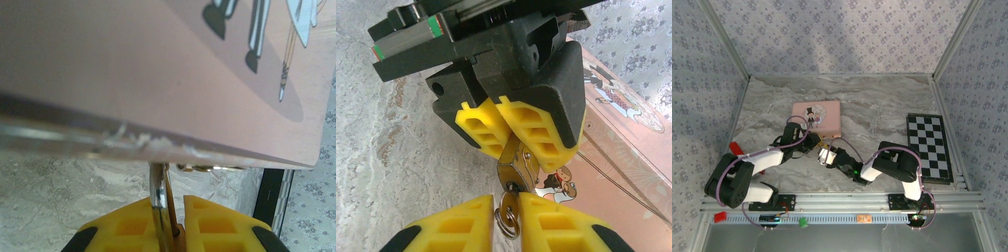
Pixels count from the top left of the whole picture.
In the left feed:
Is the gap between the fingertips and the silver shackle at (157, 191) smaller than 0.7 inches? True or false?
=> false
